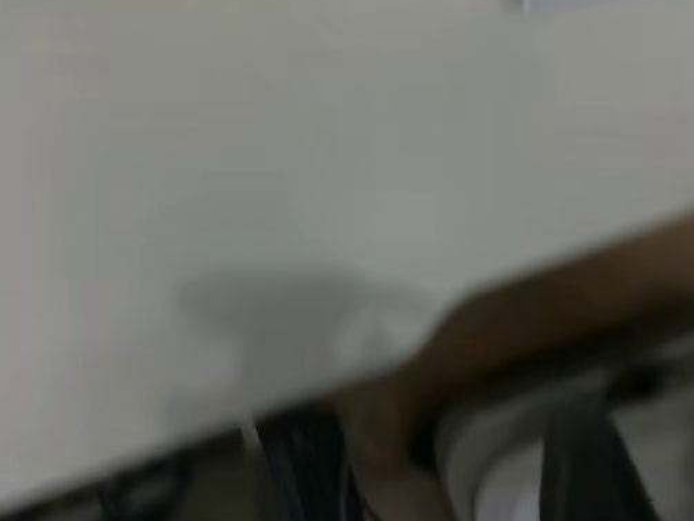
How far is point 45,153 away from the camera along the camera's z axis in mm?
476

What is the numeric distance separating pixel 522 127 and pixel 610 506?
41.7 cm

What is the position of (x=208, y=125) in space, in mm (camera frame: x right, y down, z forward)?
(-77, -75, 481)

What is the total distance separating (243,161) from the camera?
482mm

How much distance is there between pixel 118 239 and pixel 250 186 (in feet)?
0.26

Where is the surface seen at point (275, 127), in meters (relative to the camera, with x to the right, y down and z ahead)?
(-0.040, -0.075, 0.483)

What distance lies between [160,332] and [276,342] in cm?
6.5

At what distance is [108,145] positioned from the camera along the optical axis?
1.569 ft

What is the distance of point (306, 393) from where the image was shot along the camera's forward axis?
19.13 inches

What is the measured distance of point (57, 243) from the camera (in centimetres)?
47.7

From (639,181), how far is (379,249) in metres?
0.16

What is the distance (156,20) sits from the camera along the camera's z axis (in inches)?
18.85

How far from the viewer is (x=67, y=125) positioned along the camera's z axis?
477mm

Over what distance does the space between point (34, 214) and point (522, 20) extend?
29.5cm

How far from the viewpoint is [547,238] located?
1.617 feet

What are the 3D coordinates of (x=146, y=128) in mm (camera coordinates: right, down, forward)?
(-111, -73, 479)

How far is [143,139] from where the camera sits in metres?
0.48
